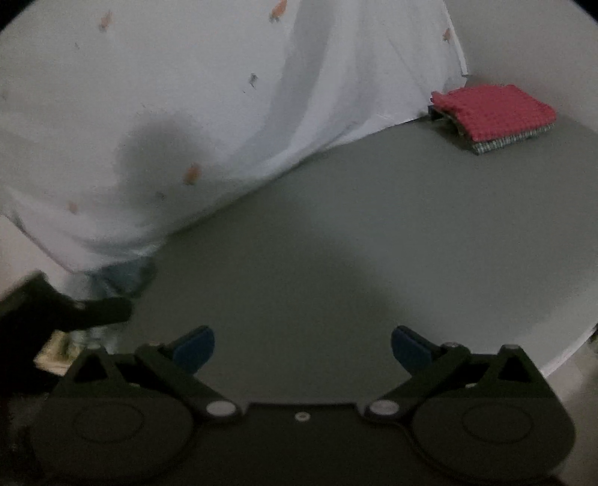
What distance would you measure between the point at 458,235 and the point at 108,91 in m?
0.875

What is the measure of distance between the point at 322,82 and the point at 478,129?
0.389 meters

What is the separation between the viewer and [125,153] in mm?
611

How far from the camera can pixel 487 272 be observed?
0.962 ft

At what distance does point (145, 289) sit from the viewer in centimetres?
69.2

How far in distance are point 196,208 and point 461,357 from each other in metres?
0.773

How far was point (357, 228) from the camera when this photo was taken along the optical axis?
467mm

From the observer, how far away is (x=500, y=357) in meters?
0.072

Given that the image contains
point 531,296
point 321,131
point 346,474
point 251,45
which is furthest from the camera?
point 321,131

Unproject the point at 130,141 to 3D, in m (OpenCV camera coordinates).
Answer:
(-0.480, -0.324, 0.596)

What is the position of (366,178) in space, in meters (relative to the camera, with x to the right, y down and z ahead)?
(0.132, -0.176, 0.572)

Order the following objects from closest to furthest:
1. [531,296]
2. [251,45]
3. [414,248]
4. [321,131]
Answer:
[531,296] < [414,248] < [251,45] < [321,131]

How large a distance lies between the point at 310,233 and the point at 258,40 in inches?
19.29

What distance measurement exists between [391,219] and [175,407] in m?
0.441

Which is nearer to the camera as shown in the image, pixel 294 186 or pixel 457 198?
pixel 457 198

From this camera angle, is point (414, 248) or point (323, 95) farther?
point (323, 95)

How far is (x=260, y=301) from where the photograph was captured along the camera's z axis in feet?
1.467

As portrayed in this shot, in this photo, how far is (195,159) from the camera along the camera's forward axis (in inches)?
25.62

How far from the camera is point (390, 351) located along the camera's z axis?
0.289 meters

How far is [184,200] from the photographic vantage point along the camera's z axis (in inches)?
28.16

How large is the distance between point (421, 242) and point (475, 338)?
17.4 cm

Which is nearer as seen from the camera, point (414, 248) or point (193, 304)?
point (414, 248)

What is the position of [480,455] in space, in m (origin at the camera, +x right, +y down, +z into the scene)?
(0.033, 0.037, 0.035)
